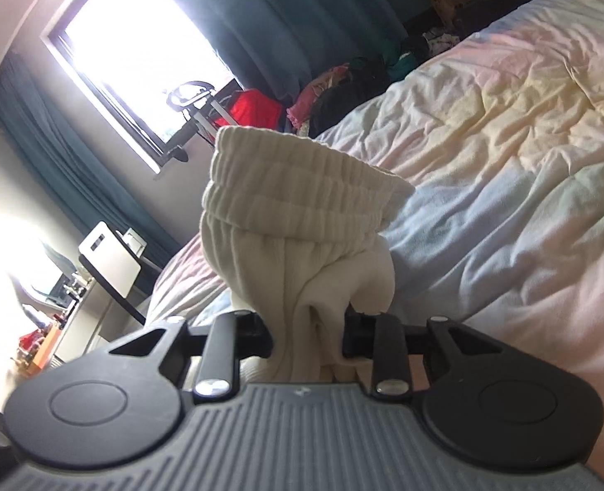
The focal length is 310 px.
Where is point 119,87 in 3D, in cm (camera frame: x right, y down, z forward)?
(-118.3, -99.2, 153.4)

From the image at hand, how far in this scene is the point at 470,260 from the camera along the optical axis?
0.256m

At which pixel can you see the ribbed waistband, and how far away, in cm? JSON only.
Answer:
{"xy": [299, 192], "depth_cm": 10.3}

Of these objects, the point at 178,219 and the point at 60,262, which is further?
the point at 178,219

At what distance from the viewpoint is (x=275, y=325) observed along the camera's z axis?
0.107 meters

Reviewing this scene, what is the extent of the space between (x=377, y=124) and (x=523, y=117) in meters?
0.317

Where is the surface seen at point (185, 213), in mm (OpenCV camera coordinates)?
(-764, -203, 1917)

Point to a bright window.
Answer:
(141, 52)

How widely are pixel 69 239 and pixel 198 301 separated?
5.826 ft

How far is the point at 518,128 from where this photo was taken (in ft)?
1.047

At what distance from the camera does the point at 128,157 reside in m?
1.702

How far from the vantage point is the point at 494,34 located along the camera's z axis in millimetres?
485

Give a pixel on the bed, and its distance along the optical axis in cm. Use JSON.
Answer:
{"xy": [506, 176], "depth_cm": 28.3}

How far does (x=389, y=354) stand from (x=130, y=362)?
64 mm

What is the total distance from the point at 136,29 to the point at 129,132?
685mm

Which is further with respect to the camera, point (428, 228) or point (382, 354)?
point (428, 228)

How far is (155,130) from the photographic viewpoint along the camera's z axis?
1735 millimetres

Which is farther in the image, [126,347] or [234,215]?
[234,215]

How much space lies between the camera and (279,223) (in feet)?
0.341

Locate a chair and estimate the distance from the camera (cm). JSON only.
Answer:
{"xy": [108, 263], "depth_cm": 132.8}

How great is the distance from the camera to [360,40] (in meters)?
1.352
